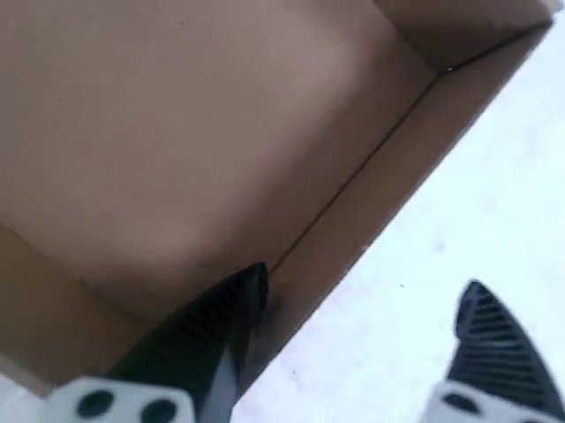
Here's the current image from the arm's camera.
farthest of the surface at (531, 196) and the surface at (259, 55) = the surface at (531, 196)
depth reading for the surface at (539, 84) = 0.17 m
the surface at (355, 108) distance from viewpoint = 0.15 m
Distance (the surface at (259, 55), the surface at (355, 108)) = 0.04 m
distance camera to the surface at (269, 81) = 0.15 m
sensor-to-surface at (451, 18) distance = 0.13 m
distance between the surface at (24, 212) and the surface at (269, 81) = 0.10 m
